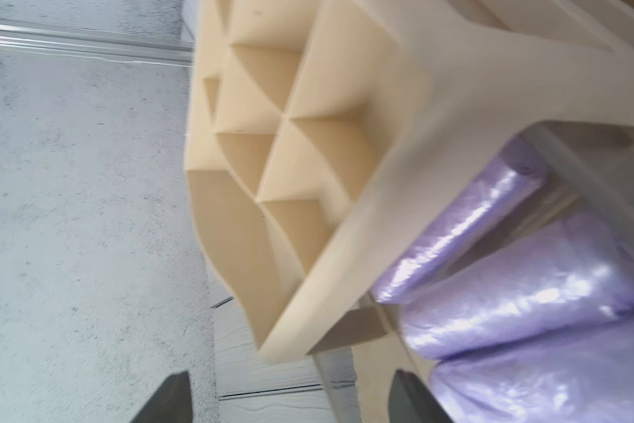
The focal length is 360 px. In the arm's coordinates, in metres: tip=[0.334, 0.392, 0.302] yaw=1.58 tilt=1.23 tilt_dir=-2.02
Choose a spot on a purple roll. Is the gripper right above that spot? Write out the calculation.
Purple roll: pixel (464, 214)
Going straight down, the gripper lands at: (521, 328)
Error right in the image: about -0.034 m
Error up in the image: about 0.033 m
Image right, in the arm's axes = (cos(yaw), sin(yaw)) = (cos(1.58), sin(1.58)) = (-0.009, 1.000)
Image up, in the arm's axes = (-sin(yaw), cos(yaw)) = (-1.000, -0.009)
Move = error right * image right + error up * image up = -0.034 * (-0.009, 1.000) + 0.033 * (-1.000, -0.009) = (-0.033, -0.034) m
New position = tip + move = (0.334, 0.392) + (-0.033, -0.034) = (0.301, 0.358) m
Distance to move = sqrt((-0.033)^2 + (-0.034)^2) = 0.047 m
Lined up (within 0.02 m)? 0.047 >= 0.02, so no
